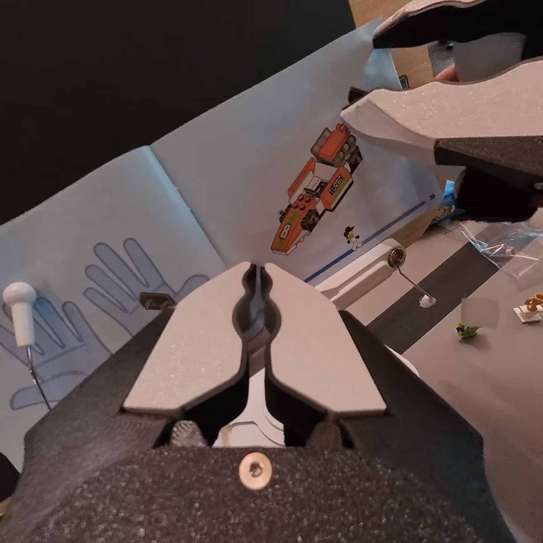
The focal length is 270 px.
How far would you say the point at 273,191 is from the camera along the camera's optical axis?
0.14m

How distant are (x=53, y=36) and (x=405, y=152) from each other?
0.470 feet

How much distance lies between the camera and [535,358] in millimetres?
255

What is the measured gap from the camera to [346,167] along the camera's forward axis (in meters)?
0.15

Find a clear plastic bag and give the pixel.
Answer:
(512, 249)

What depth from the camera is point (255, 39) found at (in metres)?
0.12

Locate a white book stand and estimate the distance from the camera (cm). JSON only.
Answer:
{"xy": [356, 277], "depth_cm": 15.3}

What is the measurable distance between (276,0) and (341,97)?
4.8 centimetres

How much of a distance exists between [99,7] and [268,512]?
0.16 m

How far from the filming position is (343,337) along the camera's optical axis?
0.08m

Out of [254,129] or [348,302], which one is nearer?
[254,129]

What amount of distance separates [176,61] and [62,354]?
13.5cm

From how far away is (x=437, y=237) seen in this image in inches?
14.84

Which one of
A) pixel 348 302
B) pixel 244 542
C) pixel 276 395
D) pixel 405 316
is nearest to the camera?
pixel 244 542

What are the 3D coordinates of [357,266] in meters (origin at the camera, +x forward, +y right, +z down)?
(0.156, 0.048, -0.002)

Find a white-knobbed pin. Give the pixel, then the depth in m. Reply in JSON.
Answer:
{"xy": [21, 308], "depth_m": 0.103}

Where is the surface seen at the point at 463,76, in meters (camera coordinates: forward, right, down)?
(0.144, 0.095, -0.097)

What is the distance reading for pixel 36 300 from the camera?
0.11 meters

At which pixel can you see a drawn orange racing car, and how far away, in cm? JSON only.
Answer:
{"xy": [314, 200], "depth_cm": 14.6}

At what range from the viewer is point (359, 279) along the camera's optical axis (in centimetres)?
15.2

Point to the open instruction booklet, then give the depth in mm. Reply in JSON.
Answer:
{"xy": [234, 190], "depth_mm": 130}

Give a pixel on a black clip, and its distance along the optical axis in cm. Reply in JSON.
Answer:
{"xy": [156, 300], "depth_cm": 12.5}

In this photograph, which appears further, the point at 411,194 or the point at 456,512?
the point at 411,194
